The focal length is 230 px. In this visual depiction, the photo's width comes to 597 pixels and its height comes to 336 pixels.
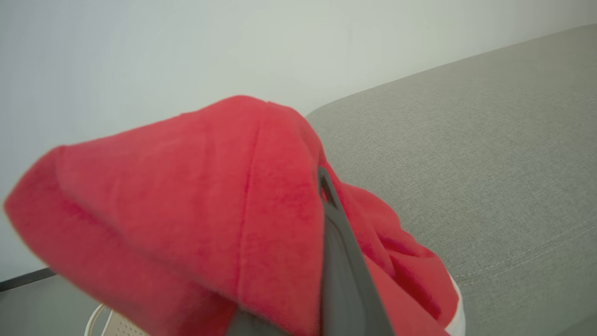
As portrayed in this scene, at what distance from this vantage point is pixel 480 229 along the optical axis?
21.4 centimetres

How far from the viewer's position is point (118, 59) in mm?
506

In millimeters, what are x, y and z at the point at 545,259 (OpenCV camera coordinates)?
(223, 85, 196)

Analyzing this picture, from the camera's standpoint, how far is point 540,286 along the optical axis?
196mm

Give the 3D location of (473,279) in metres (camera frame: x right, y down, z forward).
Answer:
(0.156, 0.103, 0.199)

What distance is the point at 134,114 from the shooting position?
22.81 inches

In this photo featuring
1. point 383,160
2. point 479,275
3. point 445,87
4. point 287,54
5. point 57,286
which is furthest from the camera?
point 57,286

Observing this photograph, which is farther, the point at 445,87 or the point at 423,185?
the point at 445,87

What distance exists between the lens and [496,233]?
209 millimetres

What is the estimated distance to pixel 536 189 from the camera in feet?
0.729

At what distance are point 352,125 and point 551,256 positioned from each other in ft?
0.995

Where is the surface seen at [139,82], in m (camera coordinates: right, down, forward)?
(-0.383, -0.198, 0.541)

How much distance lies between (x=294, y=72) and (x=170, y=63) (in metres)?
0.297

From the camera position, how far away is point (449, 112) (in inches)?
13.99

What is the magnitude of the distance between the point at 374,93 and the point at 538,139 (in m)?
0.312

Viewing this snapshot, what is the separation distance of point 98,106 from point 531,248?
821 mm

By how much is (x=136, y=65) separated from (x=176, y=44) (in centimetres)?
10.6

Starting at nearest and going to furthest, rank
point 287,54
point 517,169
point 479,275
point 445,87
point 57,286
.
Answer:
point 479,275, point 517,169, point 445,87, point 287,54, point 57,286

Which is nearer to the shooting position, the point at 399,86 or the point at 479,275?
the point at 479,275

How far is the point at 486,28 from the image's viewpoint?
1.994ft

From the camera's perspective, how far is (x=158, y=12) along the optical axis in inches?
18.54

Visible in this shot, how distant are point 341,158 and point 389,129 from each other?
0.089 meters

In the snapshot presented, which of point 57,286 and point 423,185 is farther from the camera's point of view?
point 57,286
